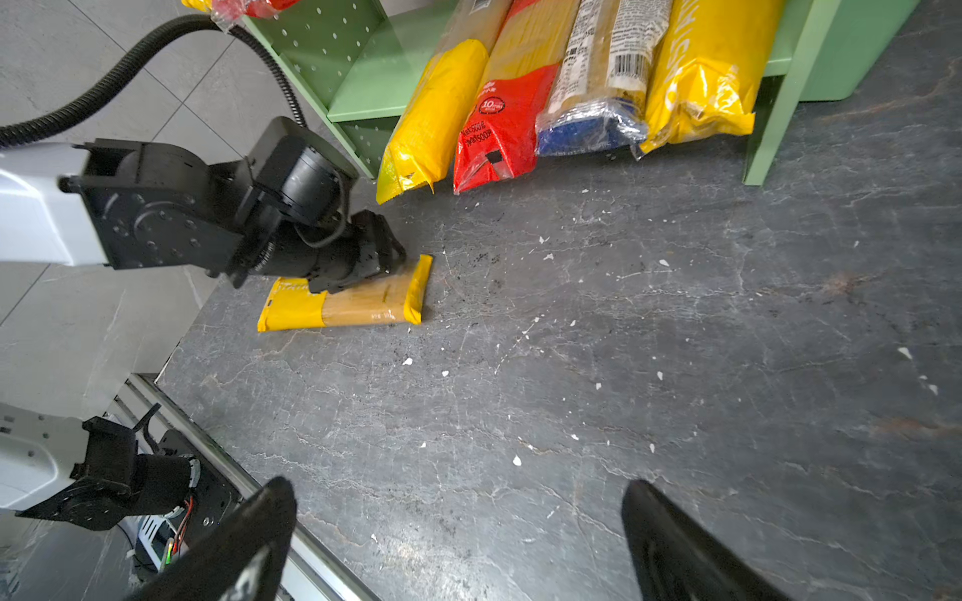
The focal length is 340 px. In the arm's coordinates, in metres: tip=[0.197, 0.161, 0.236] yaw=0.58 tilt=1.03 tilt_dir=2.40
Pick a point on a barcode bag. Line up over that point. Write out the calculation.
Barcode bag: at (592, 119)
Going straight down, the gripper lands at: (561, 500)
Error right in the picture ≈ 0.074 m
Error up in the picture ≈ 0.213 m
Picture right, in the arm's axes = (cos(yaw), sin(yaw)) = (cos(0.58), sin(0.58)) = (0.836, 0.548)
Picture up, in the arm's axes = (-sin(yaw), cos(yaw)) = (-0.548, 0.836)
Move = error right * picture right + error up * picture up = 0.074 * (0.836, 0.548) + 0.213 * (-0.548, 0.836) = (-0.055, 0.219) m
New position = tip + move = (0.197, 0.161) + (-0.055, 0.219) = (0.142, 0.380) m
Length of the move = sqrt((-0.055)^2 + 0.219^2) = 0.226 m
Already lined up (within 0.02 m)? 0.226 >= 0.02, so no
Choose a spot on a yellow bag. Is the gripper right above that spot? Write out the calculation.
Yellow bag: at (716, 46)
Going straight down, the gripper lands at: (561, 500)
Error right in the picture ≈ 0.144 m
Error up in the picture ≈ 0.216 m
Picture right, in the arm's axes = (cos(yaw), sin(yaw)) = (cos(0.58), sin(0.58)) = (0.836, 0.548)
Picture up, in the arm's axes = (-sin(yaw), cos(yaw)) = (-0.548, 0.836)
Move = error right * picture right + error up * picture up = 0.144 * (0.836, 0.548) + 0.216 * (-0.548, 0.836) = (0.002, 0.259) m
New position = tip + move = (0.197, 0.161) + (0.002, 0.259) = (0.199, 0.420) m
Length of the move = sqrt(0.002^2 + 0.259^2) = 0.259 m
Lined up (within 0.02 m)? 0.259 >= 0.02, so no
